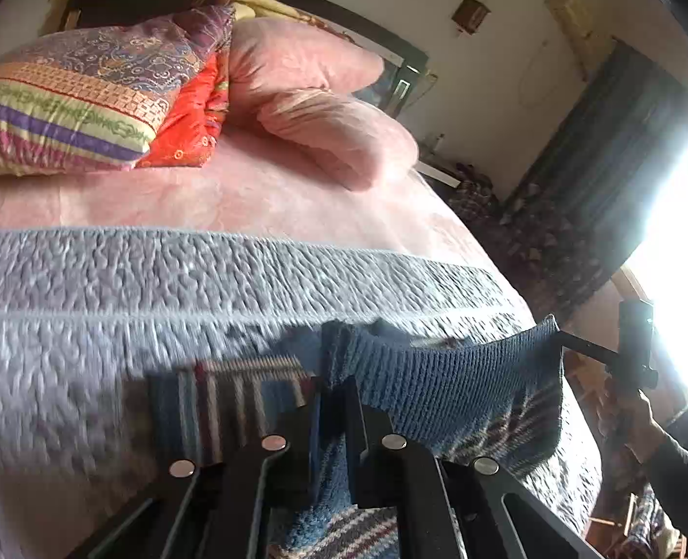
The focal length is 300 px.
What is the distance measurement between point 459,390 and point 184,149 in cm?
57.6

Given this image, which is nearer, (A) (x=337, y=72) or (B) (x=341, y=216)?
(B) (x=341, y=216)

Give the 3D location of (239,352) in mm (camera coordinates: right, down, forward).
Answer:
(-116, 80, 311)

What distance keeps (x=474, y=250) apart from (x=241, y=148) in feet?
2.518

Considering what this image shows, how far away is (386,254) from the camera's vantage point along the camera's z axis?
601 mm

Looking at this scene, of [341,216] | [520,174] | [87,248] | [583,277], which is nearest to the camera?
[87,248]

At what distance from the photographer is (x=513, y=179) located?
235.7cm

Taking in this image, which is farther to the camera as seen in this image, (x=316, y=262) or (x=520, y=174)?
(x=520, y=174)

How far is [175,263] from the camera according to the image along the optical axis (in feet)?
1.126

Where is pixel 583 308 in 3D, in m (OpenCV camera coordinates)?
(1.860, 0.172, 1.753)

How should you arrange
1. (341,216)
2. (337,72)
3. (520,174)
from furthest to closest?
1. (520,174)
2. (337,72)
3. (341,216)

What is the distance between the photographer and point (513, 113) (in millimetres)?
1817

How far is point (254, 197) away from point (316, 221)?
128 millimetres

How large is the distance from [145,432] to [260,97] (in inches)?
29.05

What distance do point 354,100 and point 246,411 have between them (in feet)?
2.715

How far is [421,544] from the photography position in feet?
0.125

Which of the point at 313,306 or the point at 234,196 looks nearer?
the point at 313,306

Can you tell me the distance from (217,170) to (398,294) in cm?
43.3

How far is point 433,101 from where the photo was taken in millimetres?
1627

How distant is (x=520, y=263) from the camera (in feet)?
7.449

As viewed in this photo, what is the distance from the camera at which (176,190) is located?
44.5cm

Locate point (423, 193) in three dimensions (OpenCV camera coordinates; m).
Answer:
(0.296, -0.324, 1.056)

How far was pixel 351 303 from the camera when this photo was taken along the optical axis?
46.2 cm
